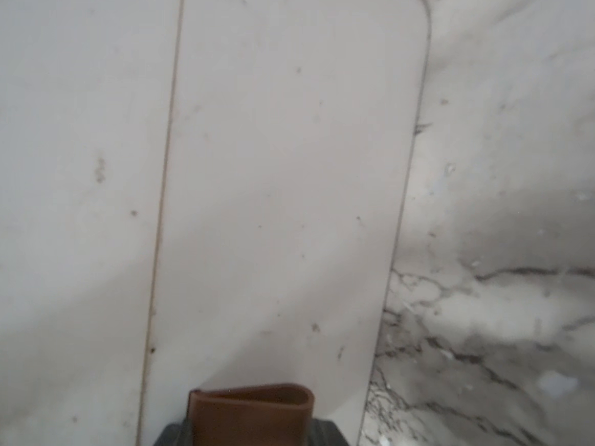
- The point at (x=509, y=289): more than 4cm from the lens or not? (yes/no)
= yes
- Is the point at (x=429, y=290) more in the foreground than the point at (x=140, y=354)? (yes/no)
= no
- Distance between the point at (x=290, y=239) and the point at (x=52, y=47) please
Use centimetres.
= 6.9
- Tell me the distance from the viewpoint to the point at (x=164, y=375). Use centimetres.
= 8.3
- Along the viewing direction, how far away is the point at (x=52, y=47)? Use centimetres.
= 6.5
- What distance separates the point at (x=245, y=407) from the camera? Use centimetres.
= 8.8
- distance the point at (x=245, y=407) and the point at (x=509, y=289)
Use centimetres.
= 7.0
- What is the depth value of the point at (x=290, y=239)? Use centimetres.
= 9.8
